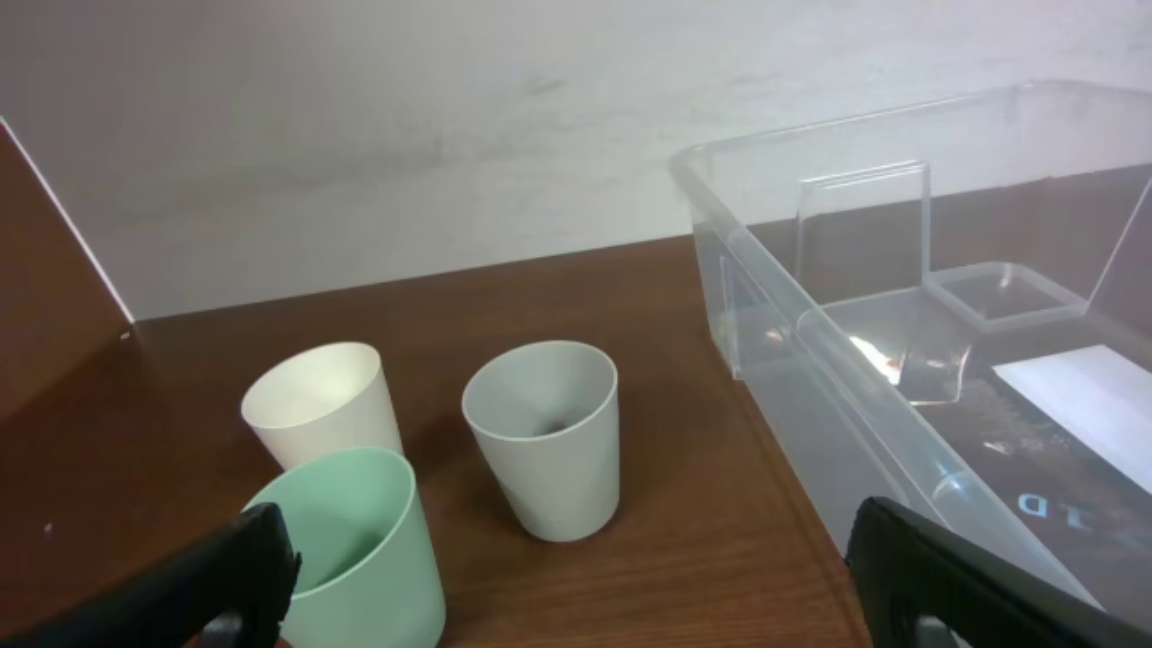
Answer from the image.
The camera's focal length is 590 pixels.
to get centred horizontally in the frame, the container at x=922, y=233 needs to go left.
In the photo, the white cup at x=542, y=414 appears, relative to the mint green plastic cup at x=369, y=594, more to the right.
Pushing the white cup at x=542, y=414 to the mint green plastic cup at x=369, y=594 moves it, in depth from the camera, closer
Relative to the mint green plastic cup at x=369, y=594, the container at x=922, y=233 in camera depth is farther.
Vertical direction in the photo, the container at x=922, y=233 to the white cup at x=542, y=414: down.
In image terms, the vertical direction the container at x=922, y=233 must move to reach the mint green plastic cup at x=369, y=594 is down.
